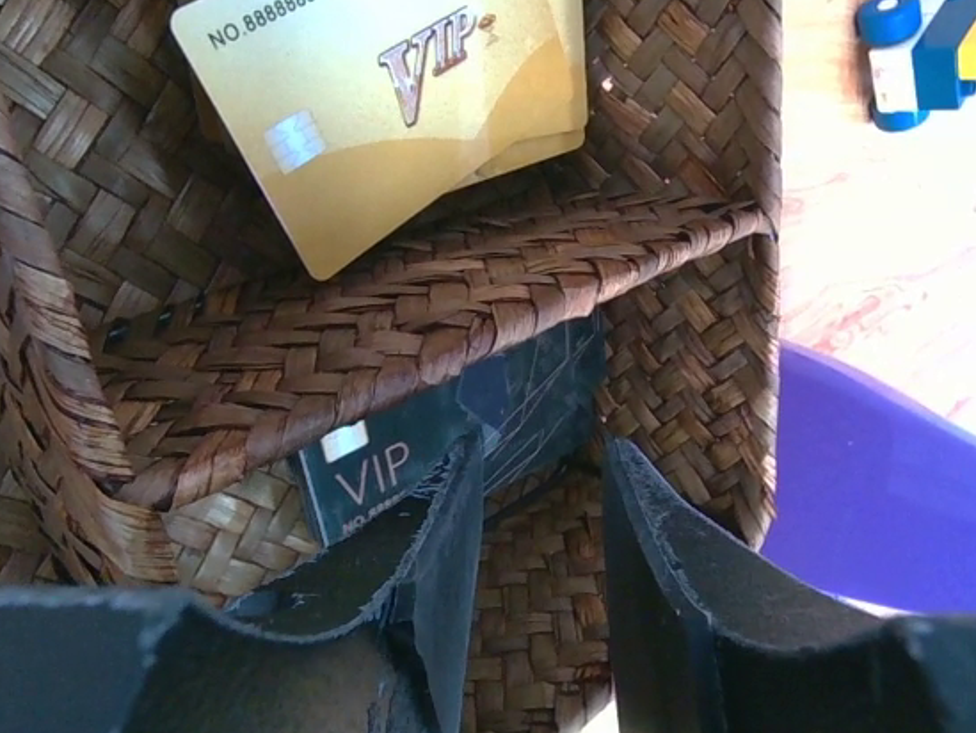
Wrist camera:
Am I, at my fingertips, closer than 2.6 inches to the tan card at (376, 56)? no
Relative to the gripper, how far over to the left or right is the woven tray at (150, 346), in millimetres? I'd say 72 millimetres left.
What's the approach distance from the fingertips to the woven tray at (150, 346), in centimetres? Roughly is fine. Something like 1 centimetre.
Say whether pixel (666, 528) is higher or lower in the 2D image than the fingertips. In the 2D image, pixel (666, 528) appears lower than the fingertips.
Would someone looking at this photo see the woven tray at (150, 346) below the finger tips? No.
